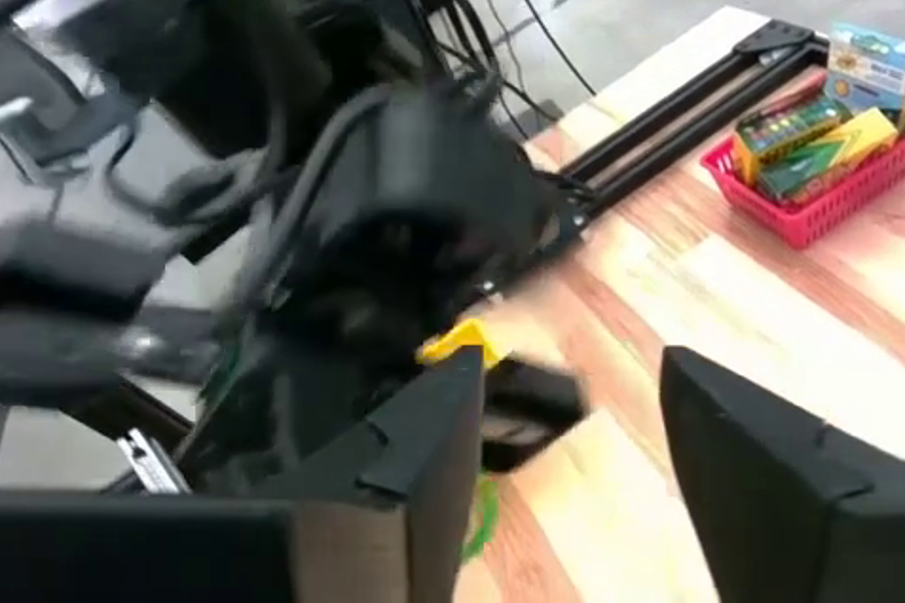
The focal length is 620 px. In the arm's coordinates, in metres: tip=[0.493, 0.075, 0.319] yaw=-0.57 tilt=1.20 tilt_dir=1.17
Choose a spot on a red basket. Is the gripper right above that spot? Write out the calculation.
Red basket: at (799, 224)
Where the gripper would land: below the picture
Offset right in the picture ≈ 0.103 m
Offset up in the picture ≈ 0.294 m
Picture right, in the arm's axes = (cos(yaw), sin(yaw)) = (cos(-0.57), sin(-0.57)) = (0.842, -0.540)
Picture up, in the arm's axes = (-sin(yaw), cos(yaw)) = (0.540, 0.842)
Move = offset right × picture right + offset up × picture up = 0.103 × (0.842, -0.540) + 0.294 × (0.540, 0.842) = (0.245, 0.192) m
Goal = tip + move = (0.493, 0.075) + (0.245, 0.192) = (0.738, 0.267) m
Distance to move = √(0.245² + 0.192²) = 0.311 m
Lined up (within 0.02 m)? 0.311 ≥ 0.02, so no
